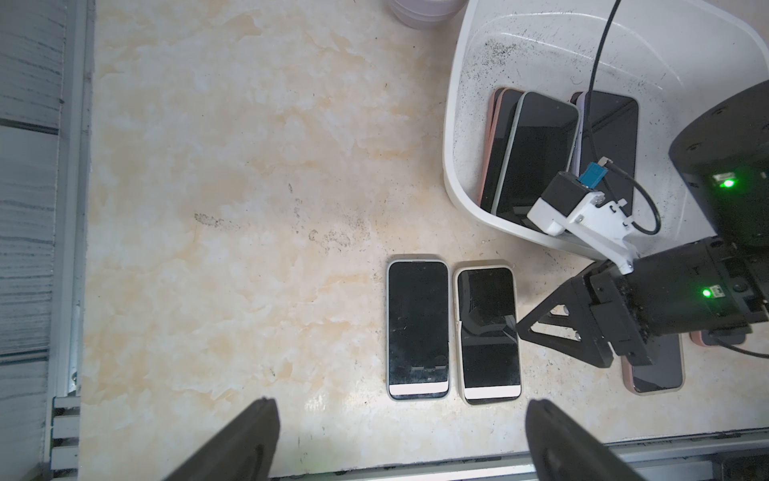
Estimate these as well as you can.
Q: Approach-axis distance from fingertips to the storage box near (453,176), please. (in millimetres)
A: About 186mm.
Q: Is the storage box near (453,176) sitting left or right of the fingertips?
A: Right.
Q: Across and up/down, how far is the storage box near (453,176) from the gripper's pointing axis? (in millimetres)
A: 56mm to the right, 35mm up.
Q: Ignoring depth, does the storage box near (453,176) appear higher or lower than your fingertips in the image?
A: Higher.
